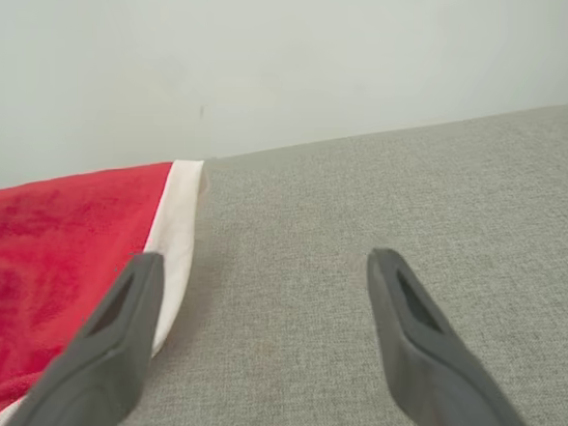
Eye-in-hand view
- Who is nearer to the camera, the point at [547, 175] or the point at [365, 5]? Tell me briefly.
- The point at [547, 175], it seems.
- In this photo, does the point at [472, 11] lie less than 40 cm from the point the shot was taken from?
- No
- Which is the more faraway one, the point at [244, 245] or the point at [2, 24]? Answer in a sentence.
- The point at [2, 24] is further away.
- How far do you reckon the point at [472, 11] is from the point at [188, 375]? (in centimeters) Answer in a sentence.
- That's roughly 48.9 cm.
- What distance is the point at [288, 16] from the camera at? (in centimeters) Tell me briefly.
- 55.2 cm, roughly.
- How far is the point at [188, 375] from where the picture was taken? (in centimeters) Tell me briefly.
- 22.3 cm.
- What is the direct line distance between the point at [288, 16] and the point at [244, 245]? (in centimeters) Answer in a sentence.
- They're about 33.8 cm apart.
